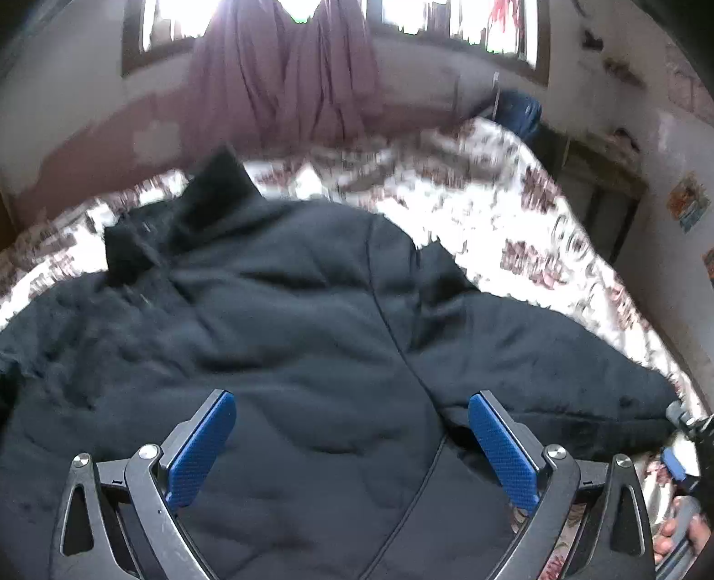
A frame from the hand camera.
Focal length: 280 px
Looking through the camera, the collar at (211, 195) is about 25.4cm away.
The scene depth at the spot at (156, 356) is 16.6cm.
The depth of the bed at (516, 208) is 61.6cm.
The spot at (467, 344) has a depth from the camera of 18.8cm.
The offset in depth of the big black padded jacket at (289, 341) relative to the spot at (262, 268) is -4.4cm.
